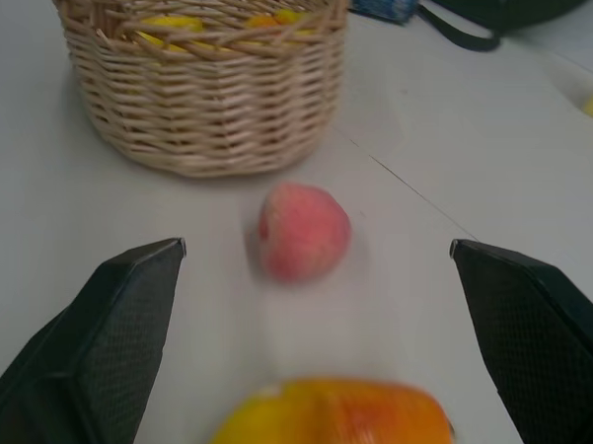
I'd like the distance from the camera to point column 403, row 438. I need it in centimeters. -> That's 14.4 centimeters.
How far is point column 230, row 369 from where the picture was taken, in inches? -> The camera is 7.6 inches from point column 230, row 369.
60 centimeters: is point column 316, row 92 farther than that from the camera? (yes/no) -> No.
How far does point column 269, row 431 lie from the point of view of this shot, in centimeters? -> It's roughly 14.1 centimeters from the lens.
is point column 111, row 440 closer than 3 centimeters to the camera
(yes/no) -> No.
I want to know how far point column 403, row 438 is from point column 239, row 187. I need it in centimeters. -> Looks like 18.0 centimeters.
